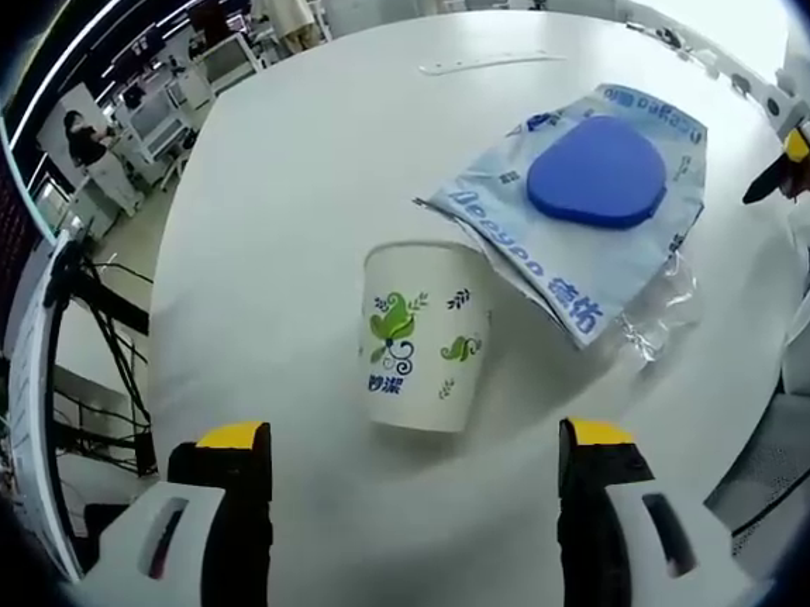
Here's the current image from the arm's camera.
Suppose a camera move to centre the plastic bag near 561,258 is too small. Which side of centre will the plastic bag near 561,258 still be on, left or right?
right
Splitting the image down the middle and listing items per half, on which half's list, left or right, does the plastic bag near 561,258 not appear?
left
